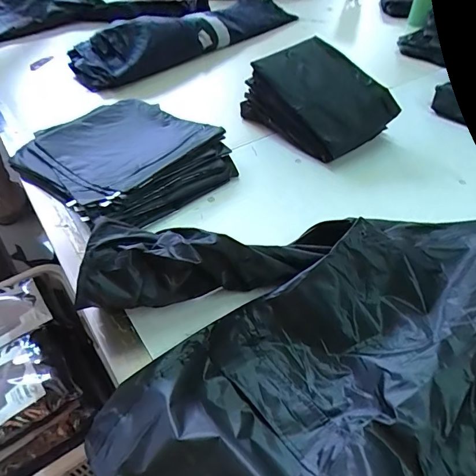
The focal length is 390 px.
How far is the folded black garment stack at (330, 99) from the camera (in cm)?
87.2
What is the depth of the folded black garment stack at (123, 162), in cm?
79.9
